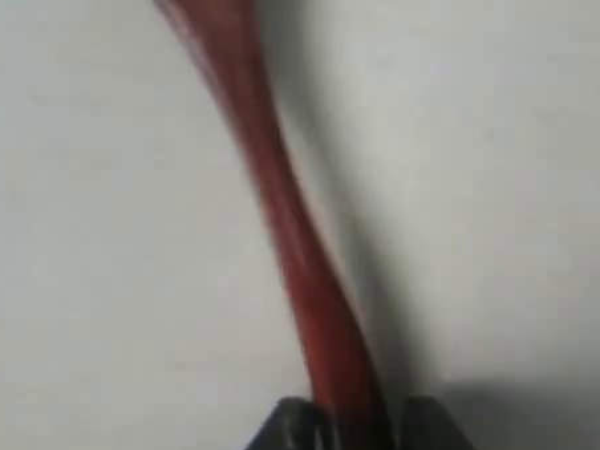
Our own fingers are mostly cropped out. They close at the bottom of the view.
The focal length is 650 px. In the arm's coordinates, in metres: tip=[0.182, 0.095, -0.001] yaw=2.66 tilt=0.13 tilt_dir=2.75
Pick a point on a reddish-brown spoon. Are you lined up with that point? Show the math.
Reddish-brown spoon: pixel (211, 11)
Where the gripper would land: (361, 443)
Gap right in the picture: about -0.023 m
Gap up in the picture: about 0.072 m
Picture right, in the arm's axes = (cos(yaw), sin(yaw)) = (cos(2.66), sin(2.66)) = (-0.886, 0.463)
Picture up, in the arm's axes = (-sin(yaw), cos(yaw)) = (-0.463, -0.886)
Move = gap right * picture right + gap up * picture up = -0.023 * (-0.886, 0.463) + 0.072 * (-0.463, -0.886) = (-0.013, -0.074) m
Goal = tip + move = (0.182, 0.095) + (-0.013, -0.074) = (0.169, 0.021) m
Length of the move = sqrt((-0.013)^2 + (-0.074)^2) = 0.075 m
Lined up (within 0.02 m)? 0.075 >= 0.02, so no
